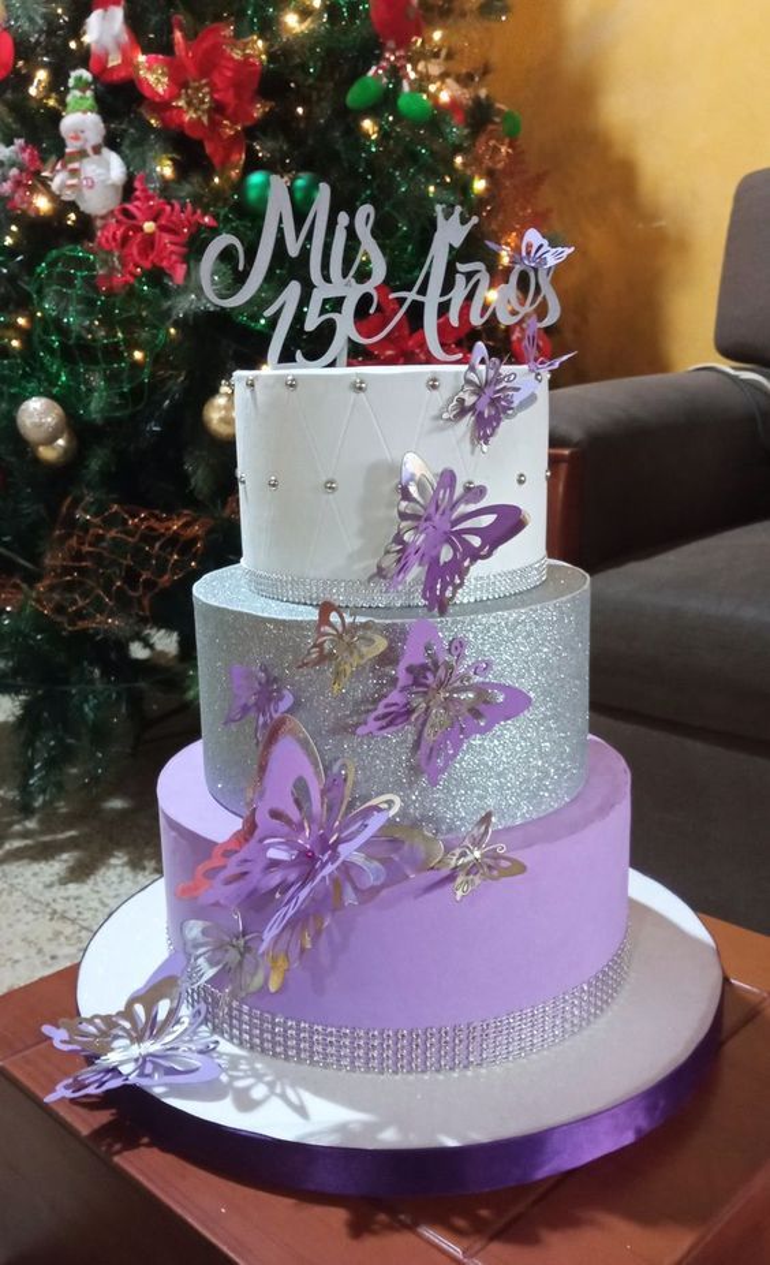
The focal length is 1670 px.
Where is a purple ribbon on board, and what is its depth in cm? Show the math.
Pixel: (429, 1161)
Edge pixels: (154, 1141), (691, 1092)
Span in pixels = sqrt((691 - 154)^2 + (1141 - 1092)^2) = 539 px
Real span: about 30.9 cm
Distance = focal length * real span / span in pixels = 1670 * 30.9 / 539 = 95.7 cm
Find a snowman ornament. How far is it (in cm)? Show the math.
Pixel: (88, 155)
Edge pixels: (75, 71), (97, 227)
Span in pixels = sqrt((97 - 75)^2 + (227 - 71)^2) = 158 px
Real span: about 14.5 cm
Distance = focal length * real span / span in pixels = 1670 * 14.5 / 158 = 153.3 cm
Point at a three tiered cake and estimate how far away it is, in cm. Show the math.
Pixel: (395, 806)
Edge pixels: (395, 1189), (443, 219)
Span in pixels = sqrt((443 - 395)^2 + (1189 - 219)^2) = 971 px
Real span: about 58.7 cm
Distance = focal length * real span / span in pixels = 1670 * 58.7 / 971 = 101.0 cm
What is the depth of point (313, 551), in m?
1.02
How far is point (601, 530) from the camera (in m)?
1.59
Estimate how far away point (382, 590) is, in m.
1.01
